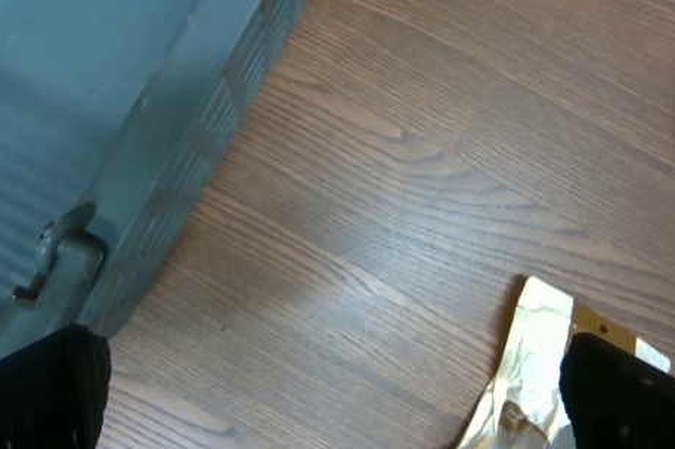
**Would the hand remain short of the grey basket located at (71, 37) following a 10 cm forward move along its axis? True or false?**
True.

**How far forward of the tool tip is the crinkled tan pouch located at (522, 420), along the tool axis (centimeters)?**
Something like 20.0 cm.

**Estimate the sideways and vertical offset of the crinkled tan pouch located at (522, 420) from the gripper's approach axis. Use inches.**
To line the gripper up with the crinkled tan pouch located at (522, 420) in its own frame, it should move 6.3 in right and 11.0 in down.

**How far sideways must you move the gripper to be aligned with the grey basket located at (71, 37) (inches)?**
Roughly 8.5 in left for the grey basket located at (71, 37).

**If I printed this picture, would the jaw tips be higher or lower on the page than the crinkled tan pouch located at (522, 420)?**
The jaw tips are higher in the picture.

